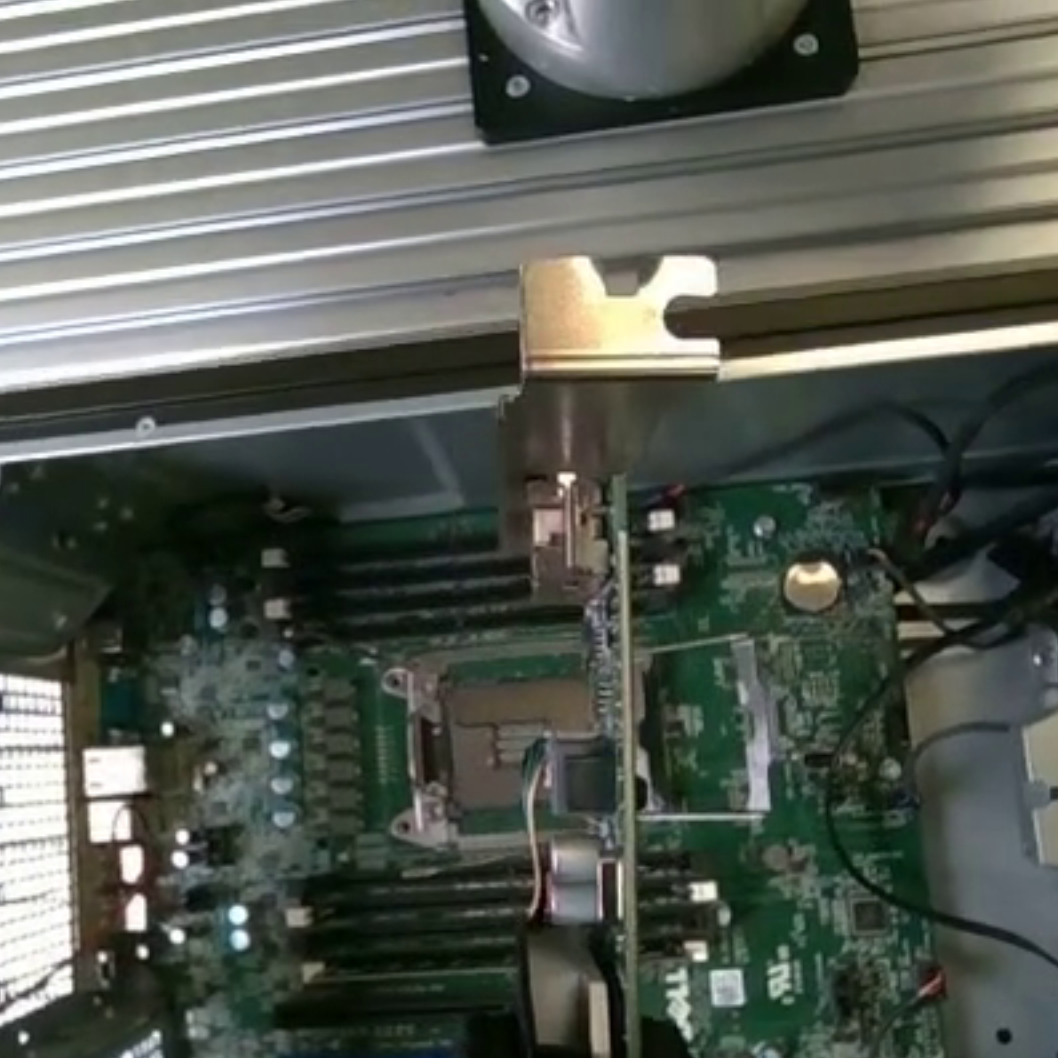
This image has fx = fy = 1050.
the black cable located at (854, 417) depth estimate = 31.3cm.
